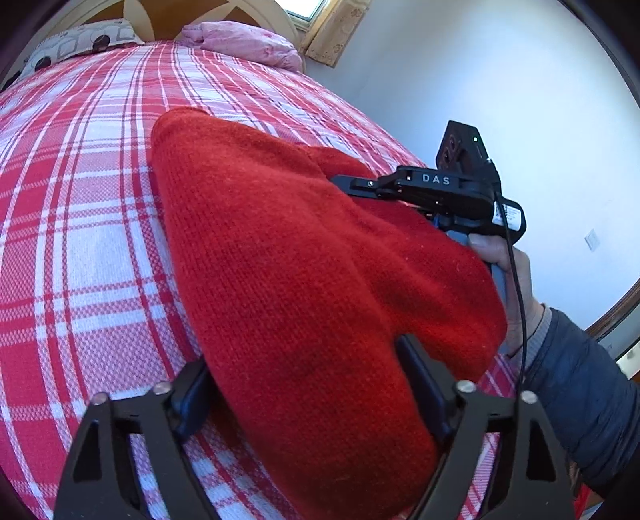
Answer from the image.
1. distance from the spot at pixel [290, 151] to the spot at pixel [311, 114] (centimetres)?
Approximately 35.6cm
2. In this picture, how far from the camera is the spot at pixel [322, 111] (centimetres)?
Approximately 49.0cm
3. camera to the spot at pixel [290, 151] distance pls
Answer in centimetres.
Approximately 16.4cm
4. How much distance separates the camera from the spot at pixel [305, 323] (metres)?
Approximately 0.080m
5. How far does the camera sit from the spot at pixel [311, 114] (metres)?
Approximately 0.429m
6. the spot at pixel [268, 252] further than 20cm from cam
No
